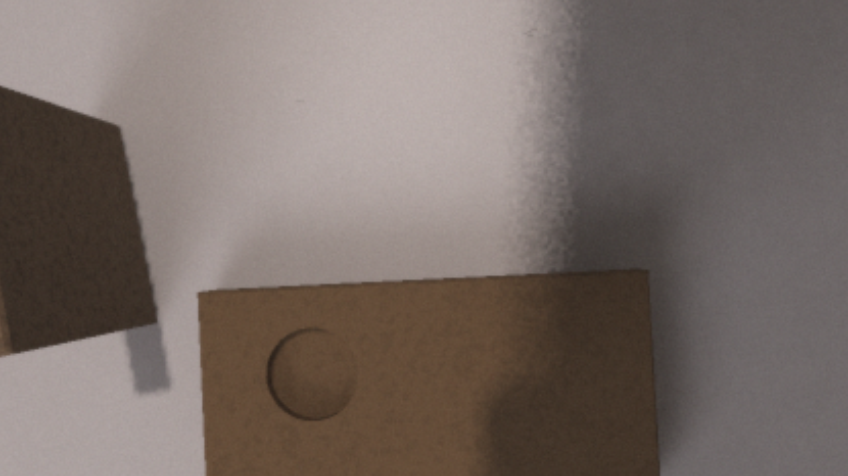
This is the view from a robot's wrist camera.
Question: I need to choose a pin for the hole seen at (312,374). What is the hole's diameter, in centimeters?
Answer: 2

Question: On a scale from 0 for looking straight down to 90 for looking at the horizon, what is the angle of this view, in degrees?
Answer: 4

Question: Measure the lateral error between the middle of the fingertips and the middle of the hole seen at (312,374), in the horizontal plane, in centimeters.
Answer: 4

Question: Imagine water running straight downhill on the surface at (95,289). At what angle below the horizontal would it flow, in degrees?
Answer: 90

